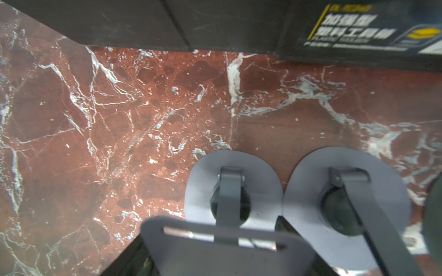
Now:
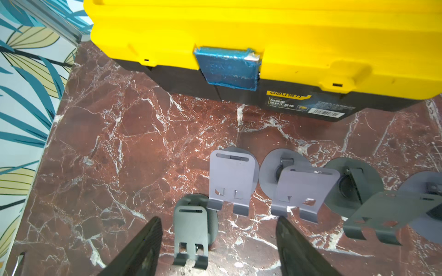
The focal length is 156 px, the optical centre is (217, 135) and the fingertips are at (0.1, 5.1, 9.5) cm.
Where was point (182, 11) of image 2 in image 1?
out of view
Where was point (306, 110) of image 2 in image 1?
[422, 47]
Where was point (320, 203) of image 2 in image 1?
out of view
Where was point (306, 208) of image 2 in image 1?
out of view
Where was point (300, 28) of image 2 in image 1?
out of view
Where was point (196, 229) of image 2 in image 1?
out of view
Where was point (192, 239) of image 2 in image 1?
out of view
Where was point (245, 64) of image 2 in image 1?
out of view
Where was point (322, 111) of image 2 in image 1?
out of view
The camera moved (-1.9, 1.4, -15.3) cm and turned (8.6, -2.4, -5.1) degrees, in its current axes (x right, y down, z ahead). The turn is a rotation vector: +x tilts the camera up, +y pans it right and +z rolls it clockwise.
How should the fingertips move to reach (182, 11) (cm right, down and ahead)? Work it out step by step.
Same point in image 1: out of view, so can't triangulate
Depth ≈ 13.6 cm
Right of the camera ≈ -3.0 cm
Down from the camera ≈ -10.1 cm
From the fingertips = (right, down, depth) - fingertips = (-3.0, -10.1, 13.6) - (0.1, 5.1, 9.5) = (-3.1, -15.2, 4.1) cm
Between the fingers? no
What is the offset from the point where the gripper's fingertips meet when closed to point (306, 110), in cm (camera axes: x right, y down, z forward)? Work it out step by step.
Same point in image 1: (422, 47)
Lens distortion: small
With the camera's turn undone = (422, 47) rotated by (-8.6, 2.4, 5.1) degrees = (433, 90)
Parallax in x = 433 - 306 = 127 px
Pixels from centre = 433 - 217 = 216 px
Depth = (focal length · move right - pixels from centre · move ahead) / parallax = (156 · (-1.9) - 216 · (-15.3)) / 127 = (-296.4 - (-3304.8)) / 127 = 3008.4 / 127 = 23.7 cm
Right of the camera ≈ 13.8 cm
Down from the camera ≈ -3.5 cm
From the fingertips = (right, down, depth) - fingertips = (13.8, -3.5, 23.7) - (0.1, 5.1, 9.5) = (13.7, -8.6, 14.2) cm
Between the fingers? no
